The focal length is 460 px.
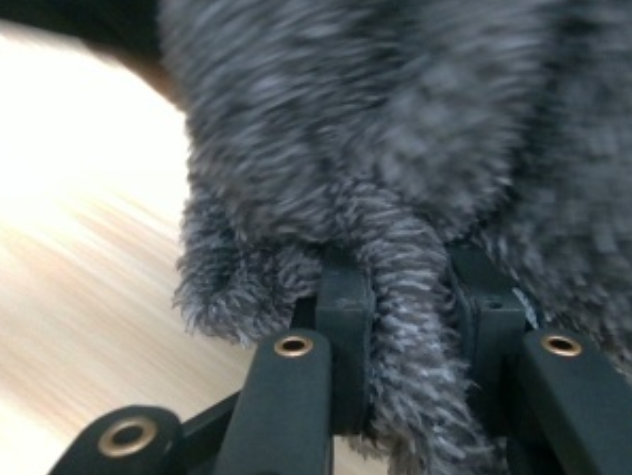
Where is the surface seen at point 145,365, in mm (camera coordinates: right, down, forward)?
(-64, 49, 181)

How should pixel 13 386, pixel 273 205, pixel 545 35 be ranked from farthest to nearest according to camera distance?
1. pixel 13 386
2. pixel 273 205
3. pixel 545 35

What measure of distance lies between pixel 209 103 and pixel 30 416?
0.148m

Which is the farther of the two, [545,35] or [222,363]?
[222,363]

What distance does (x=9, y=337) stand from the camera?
0.184 meters

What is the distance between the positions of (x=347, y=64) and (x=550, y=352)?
54mm

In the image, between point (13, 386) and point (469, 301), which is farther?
point (13, 386)

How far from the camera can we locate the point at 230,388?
0.178 meters

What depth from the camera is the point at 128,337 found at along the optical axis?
0.611ft

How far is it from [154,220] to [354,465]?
133 millimetres

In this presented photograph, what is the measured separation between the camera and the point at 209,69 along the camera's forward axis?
78 mm

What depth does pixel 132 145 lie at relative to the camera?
23.4 cm

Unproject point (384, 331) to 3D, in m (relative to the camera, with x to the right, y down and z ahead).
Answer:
(0.012, 0.016, 0.079)

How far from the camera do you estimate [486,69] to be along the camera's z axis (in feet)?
0.216

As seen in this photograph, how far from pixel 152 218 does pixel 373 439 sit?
163 mm

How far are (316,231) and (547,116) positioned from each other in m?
0.045

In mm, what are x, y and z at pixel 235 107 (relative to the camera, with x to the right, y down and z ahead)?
(-13, -22, 80)

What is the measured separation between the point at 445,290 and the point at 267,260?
0.036m

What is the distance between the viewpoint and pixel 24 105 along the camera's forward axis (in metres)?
0.243

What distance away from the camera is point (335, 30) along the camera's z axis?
0.072 meters

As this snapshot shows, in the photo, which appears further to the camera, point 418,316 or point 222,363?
point 222,363

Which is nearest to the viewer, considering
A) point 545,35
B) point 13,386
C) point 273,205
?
point 545,35

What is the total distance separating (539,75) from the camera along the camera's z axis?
65 millimetres
